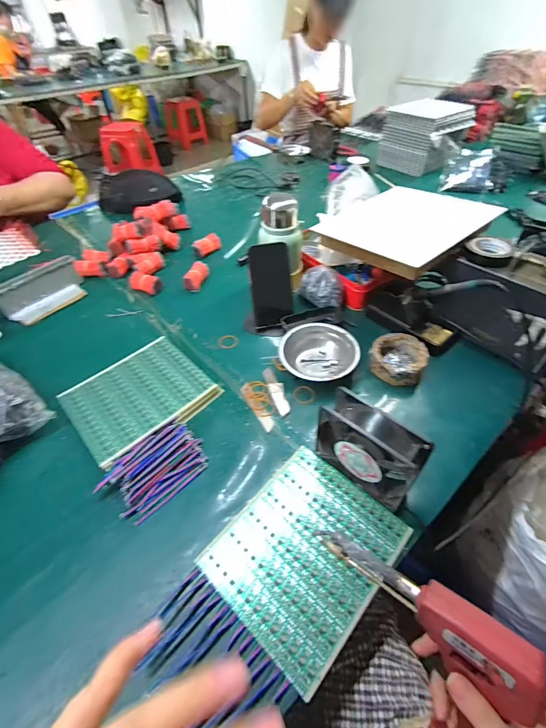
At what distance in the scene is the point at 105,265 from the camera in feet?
2.494

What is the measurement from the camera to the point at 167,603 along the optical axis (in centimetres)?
35.7

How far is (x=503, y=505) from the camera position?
2.282 feet

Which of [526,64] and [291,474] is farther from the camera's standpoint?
[526,64]

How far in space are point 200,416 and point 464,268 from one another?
1.556ft

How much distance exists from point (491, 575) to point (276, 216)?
0.864m

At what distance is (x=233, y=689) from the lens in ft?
0.458

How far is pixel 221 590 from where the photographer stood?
364 mm

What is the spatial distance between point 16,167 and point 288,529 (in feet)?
4.099

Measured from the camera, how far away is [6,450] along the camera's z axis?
0.480 meters

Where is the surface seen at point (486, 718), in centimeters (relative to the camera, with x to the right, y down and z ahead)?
(15.1, 25.1, 24.2)

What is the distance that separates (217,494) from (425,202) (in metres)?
0.643

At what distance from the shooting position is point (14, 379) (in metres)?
0.503

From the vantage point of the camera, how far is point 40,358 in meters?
0.646

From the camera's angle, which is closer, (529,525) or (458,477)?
(458,477)

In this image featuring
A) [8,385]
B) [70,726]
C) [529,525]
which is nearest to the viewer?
[70,726]

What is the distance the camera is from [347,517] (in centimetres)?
40.7

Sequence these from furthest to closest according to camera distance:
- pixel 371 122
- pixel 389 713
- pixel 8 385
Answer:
pixel 371 122 → pixel 8 385 → pixel 389 713

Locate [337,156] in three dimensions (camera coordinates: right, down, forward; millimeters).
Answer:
(256, -820, 1319)

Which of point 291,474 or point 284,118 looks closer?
point 291,474

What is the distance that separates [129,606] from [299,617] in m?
0.180

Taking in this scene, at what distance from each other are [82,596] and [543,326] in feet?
2.254

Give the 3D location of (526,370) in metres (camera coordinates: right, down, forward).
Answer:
(0.402, 0.009, 0.537)
